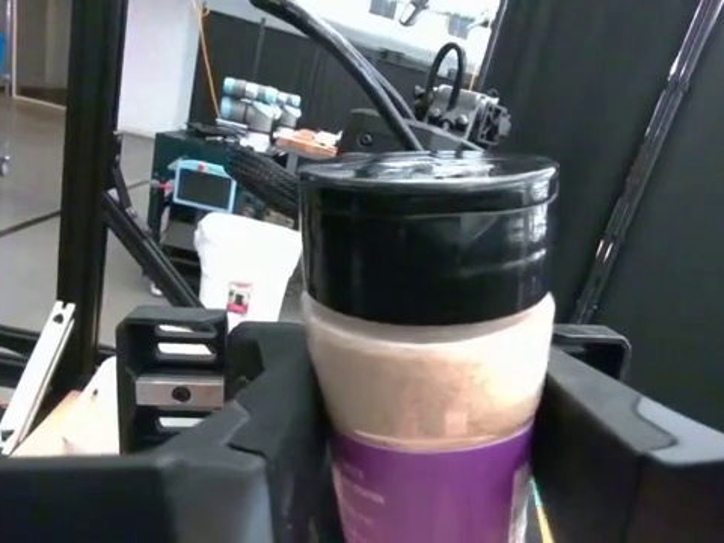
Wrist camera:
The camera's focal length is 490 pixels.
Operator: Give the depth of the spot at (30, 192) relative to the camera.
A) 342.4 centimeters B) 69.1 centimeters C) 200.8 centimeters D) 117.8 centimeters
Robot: A)
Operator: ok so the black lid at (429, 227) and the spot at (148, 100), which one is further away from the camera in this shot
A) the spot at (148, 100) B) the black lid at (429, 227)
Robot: A)
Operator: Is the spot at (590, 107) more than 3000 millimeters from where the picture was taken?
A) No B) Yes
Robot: A)
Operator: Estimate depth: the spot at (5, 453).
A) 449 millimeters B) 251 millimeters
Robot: A)
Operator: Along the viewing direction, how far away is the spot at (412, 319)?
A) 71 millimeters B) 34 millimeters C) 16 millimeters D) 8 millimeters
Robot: A)
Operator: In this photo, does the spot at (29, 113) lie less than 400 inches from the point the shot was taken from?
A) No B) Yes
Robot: B)
